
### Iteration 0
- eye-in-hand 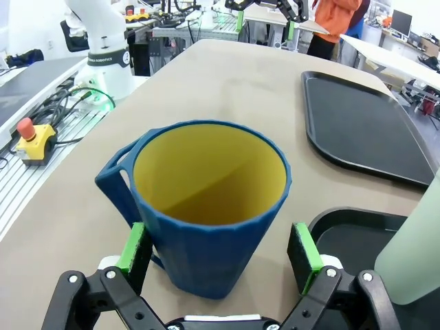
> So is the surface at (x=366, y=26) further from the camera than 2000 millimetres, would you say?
yes
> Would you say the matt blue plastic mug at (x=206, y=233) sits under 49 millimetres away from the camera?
no
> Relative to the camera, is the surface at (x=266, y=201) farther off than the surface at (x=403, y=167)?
no
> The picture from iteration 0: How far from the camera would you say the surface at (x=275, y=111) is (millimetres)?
402
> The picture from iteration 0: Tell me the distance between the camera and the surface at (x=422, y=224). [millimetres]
136

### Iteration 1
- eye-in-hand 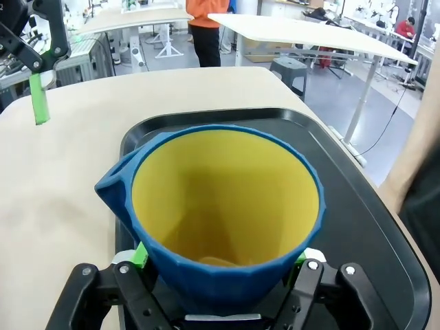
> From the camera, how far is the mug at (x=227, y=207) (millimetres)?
145
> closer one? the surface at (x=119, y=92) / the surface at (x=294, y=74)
surface at (x=119, y=92)
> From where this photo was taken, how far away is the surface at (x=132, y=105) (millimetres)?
373
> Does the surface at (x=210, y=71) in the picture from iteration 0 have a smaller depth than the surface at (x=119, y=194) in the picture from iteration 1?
no
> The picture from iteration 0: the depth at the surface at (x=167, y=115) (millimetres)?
368
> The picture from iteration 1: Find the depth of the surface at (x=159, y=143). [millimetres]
107
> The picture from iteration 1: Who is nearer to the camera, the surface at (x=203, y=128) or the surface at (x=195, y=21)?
surface at (x=203, y=128)
